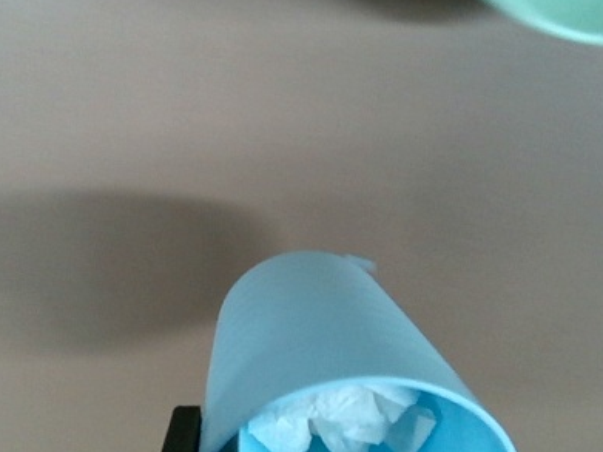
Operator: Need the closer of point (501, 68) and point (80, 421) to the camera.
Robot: point (501, 68)
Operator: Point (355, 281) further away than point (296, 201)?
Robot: nope
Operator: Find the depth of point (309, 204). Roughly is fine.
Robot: 9 inches
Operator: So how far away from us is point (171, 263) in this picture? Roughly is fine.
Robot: 9 inches
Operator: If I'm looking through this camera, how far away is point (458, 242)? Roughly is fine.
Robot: 10 inches
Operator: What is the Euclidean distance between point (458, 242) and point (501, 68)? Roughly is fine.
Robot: 3 inches
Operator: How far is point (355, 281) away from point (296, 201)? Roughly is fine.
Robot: 3 inches
